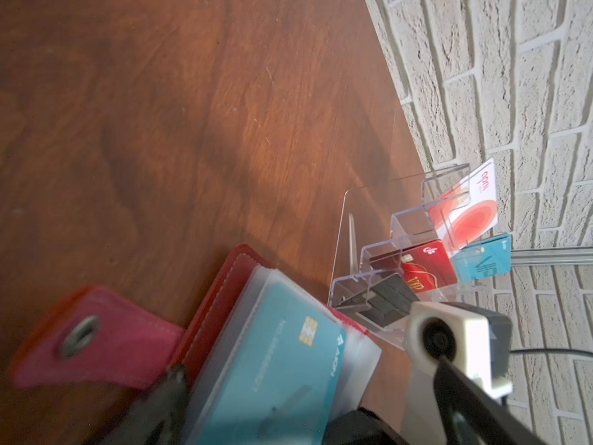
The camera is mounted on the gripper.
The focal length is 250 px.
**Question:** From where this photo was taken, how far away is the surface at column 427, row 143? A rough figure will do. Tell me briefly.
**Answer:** Its depth is about 493 millimeters.

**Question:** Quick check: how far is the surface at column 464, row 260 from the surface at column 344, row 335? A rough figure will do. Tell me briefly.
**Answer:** About 198 millimeters, straight-line.

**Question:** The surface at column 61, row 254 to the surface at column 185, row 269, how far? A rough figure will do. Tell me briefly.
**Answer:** Around 38 millimeters, point to point.

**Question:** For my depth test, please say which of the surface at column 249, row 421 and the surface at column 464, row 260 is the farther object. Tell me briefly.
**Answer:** The surface at column 464, row 260, by depth.

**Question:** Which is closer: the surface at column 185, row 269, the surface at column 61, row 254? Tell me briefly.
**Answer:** The surface at column 61, row 254 is closest.

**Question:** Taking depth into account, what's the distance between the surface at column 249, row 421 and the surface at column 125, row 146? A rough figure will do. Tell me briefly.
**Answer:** ~105 millimeters

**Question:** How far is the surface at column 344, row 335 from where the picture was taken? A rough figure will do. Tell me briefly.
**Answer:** Its depth is about 129 millimeters.

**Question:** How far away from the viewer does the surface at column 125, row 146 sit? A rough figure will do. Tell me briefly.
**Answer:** Roughly 97 millimeters from the viewpoint.

